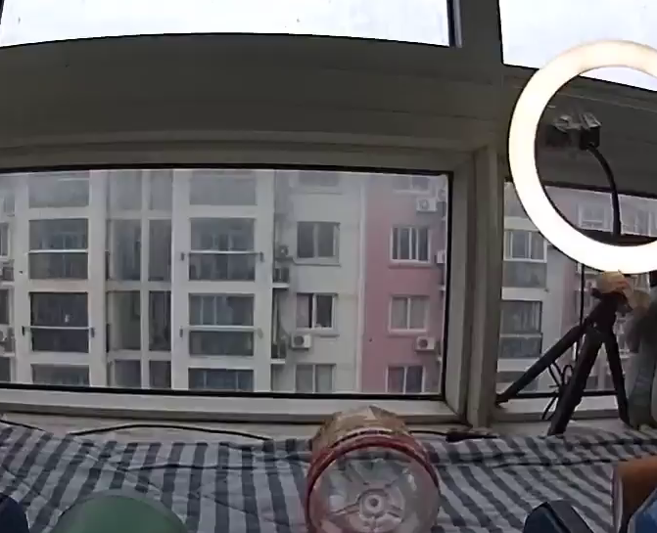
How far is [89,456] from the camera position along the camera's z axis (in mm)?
500

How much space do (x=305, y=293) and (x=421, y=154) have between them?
0.221 m

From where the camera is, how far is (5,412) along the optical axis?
0.654 metres

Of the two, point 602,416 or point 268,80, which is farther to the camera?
point 602,416

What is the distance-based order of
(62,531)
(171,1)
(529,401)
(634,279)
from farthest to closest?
1. (529,401)
2. (171,1)
3. (634,279)
4. (62,531)

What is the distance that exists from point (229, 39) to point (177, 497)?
507mm

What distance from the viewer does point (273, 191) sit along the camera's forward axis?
72.7cm

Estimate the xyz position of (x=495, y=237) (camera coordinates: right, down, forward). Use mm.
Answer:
(204, -38, 717)

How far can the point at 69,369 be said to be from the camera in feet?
2.334

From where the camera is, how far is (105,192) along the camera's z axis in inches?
27.86

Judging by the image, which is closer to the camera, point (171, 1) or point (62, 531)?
point (62, 531)

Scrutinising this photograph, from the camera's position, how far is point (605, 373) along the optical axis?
28.41 inches

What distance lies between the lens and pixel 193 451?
1.743 feet

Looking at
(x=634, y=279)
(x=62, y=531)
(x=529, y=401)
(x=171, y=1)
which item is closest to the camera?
(x=62, y=531)

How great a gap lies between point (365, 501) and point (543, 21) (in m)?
0.703

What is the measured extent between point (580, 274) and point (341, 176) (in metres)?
0.340

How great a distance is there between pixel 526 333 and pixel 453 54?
1.200ft

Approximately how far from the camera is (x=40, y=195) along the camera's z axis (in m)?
0.700

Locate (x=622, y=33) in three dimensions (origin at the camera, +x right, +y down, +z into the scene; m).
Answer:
(0.446, -0.357, 0.787)

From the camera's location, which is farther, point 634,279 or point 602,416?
point 602,416

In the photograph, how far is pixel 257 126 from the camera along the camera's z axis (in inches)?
26.61

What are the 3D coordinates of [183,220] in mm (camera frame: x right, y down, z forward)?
(-175, -57, 718)

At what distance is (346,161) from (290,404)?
30.0cm
